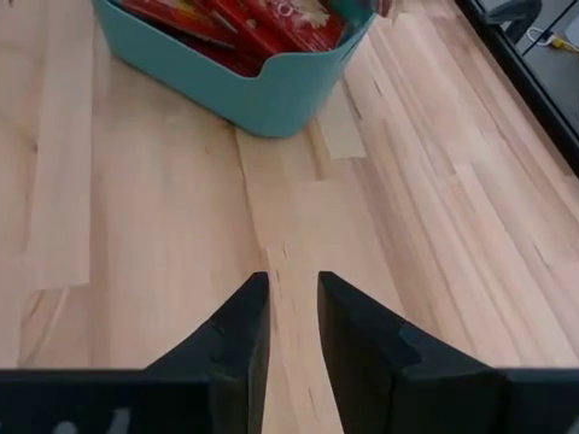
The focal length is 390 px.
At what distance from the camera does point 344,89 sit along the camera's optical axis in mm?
463

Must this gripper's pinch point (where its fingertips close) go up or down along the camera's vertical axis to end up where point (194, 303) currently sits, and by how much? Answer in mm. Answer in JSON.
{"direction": "down", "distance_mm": 48}

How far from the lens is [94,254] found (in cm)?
30.0

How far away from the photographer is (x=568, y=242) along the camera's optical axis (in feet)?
1.373

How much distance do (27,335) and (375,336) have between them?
0.930 feet

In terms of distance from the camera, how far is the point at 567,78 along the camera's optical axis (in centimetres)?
209.5

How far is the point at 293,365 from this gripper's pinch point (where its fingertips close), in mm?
205

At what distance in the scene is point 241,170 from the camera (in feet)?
1.222

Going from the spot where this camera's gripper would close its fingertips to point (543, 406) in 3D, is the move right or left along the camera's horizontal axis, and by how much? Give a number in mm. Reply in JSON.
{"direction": "right", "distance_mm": 21}

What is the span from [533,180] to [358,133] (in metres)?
0.205

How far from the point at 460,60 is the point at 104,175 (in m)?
0.478

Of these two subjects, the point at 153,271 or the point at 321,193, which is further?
the point at 321,193

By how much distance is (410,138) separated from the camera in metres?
0.445

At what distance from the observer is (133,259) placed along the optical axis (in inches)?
12.00

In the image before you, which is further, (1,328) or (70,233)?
(70,233)

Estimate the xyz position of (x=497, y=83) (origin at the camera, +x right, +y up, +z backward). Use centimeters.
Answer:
(27.3, 17.5, -53.4)

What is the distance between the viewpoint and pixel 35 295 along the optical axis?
0.900 ft

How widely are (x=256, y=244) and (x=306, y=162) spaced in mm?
108

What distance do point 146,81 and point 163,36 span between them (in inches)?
3.22

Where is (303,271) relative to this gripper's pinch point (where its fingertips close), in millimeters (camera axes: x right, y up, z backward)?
(9, -27, -225)

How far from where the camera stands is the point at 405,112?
466mm

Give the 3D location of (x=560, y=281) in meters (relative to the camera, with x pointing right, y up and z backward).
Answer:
(0.259, -0.062, -0.391)

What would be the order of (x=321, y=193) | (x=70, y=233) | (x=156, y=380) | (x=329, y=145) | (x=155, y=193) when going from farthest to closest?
(x=329, y=145)
(x=321, y=193)
(x=155, y=193)
(x=70, y=233)
(x=156, y=380)

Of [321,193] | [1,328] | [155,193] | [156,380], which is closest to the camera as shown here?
[156,380]

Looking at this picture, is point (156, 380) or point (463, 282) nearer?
point (156, 380)

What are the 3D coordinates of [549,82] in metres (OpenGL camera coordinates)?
(1.294, 0.672, -2.042)

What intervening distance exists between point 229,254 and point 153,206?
0.261ft
